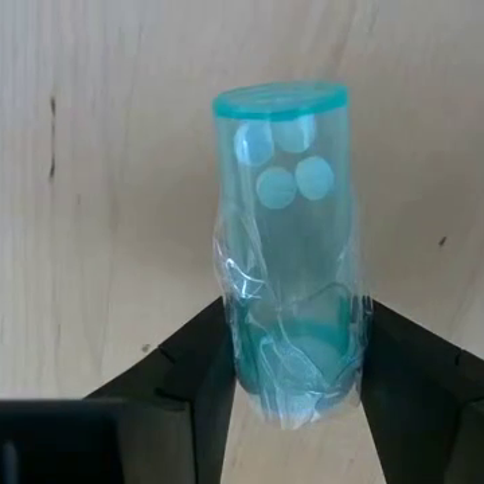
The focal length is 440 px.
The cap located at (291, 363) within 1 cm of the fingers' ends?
no
